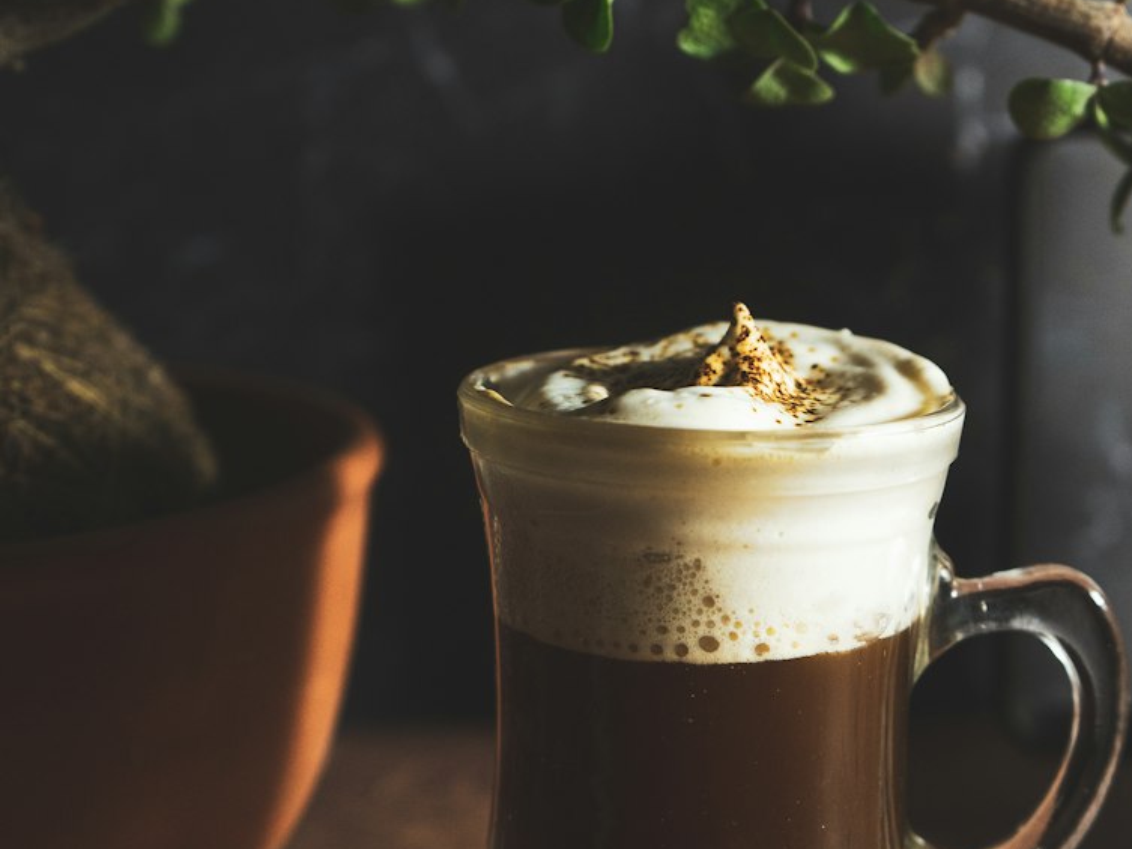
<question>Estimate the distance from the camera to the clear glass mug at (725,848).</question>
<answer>17.5 inches</answer>
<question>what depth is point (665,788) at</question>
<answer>17.4 inches</answer>
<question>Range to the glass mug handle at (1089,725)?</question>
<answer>18.9 inches</answer>
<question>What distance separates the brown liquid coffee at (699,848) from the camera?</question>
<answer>17.5 inches</answer>
